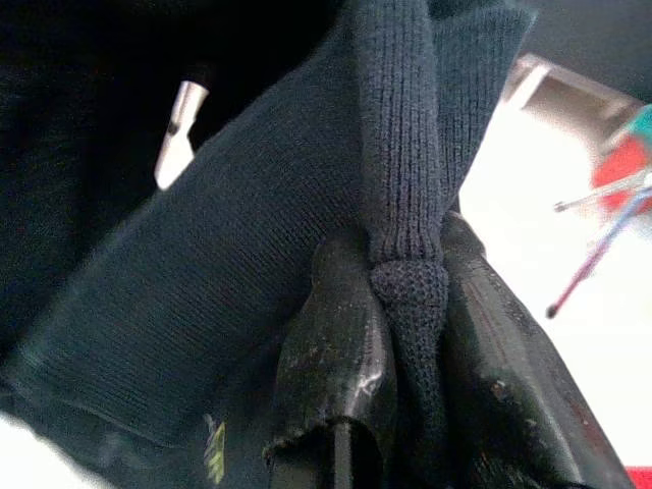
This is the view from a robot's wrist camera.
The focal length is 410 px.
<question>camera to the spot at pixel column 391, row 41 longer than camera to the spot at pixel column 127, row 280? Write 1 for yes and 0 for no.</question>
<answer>0</answer>
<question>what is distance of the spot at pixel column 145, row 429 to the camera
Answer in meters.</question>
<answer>~0.112 metres</answer>
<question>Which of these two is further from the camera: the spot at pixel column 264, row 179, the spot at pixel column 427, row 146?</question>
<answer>The spot at pixel column 264, row 179</answer>
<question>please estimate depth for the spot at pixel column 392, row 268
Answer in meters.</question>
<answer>~0.065 metres</answer>
